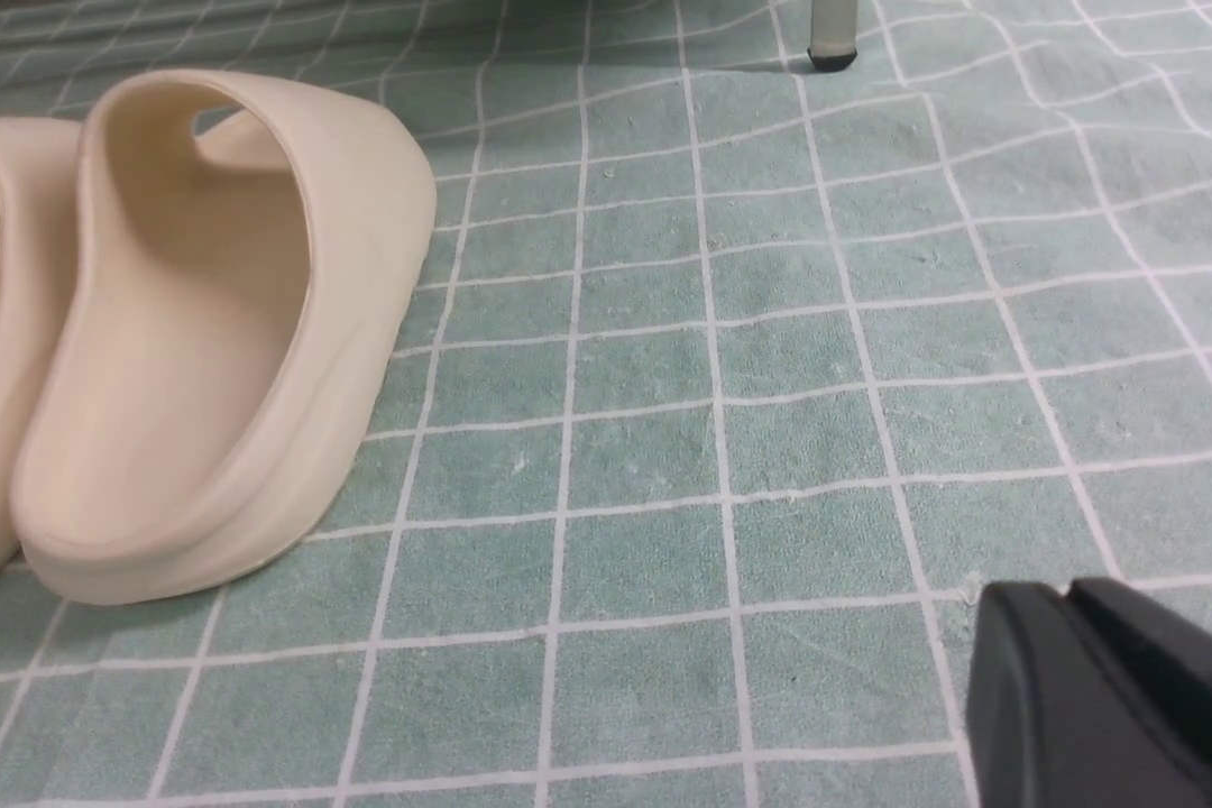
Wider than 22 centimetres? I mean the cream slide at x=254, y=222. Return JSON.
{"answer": false}
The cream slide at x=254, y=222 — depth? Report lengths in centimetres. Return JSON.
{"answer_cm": 38}
